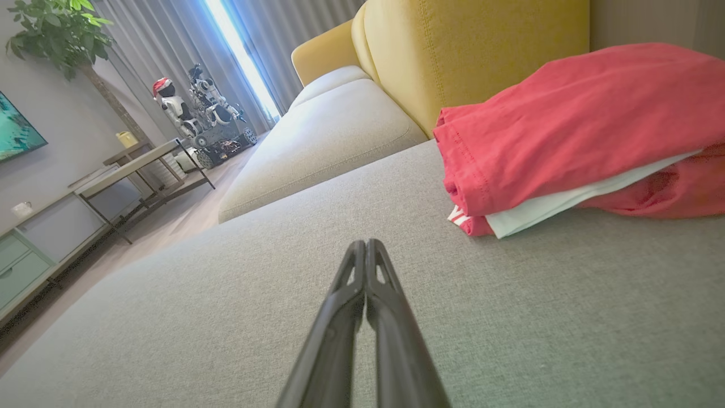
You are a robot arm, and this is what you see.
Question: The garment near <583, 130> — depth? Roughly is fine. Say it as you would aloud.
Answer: seventeen centimetres

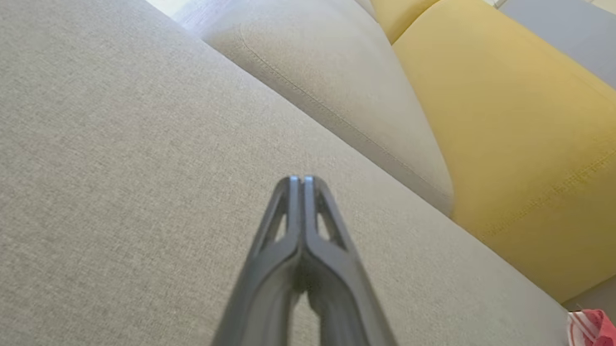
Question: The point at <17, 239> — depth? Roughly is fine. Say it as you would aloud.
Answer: eighteen centimetres

